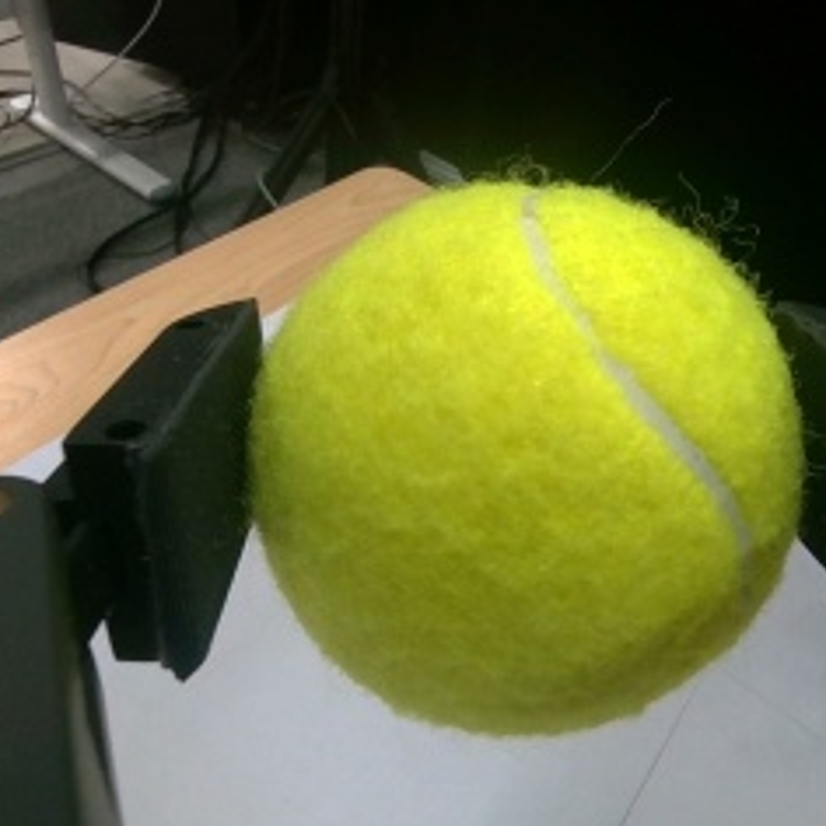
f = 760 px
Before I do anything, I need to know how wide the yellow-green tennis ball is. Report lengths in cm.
6.6 centimetres
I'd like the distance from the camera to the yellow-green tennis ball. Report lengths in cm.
7.7 centimetres
